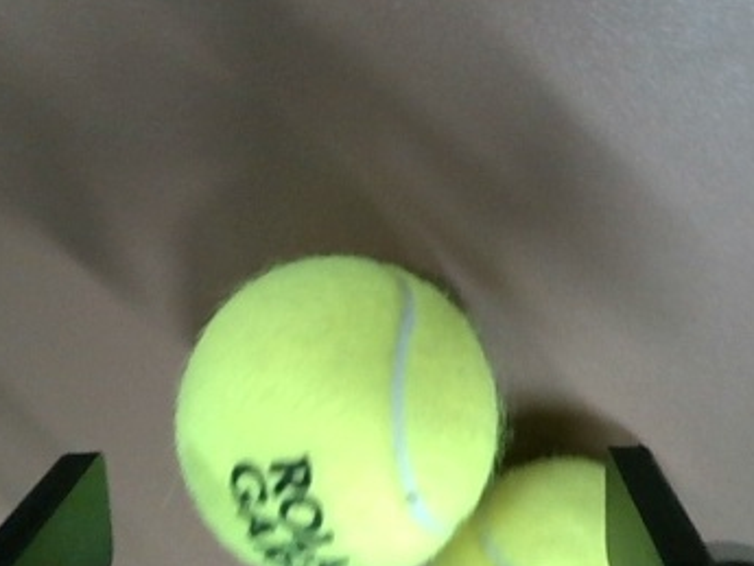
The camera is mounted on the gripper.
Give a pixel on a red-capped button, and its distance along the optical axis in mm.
Not in the image.

What is the current distance between the fingertips and the tennis ball at (x=342, y=422)?
About 24 mm.

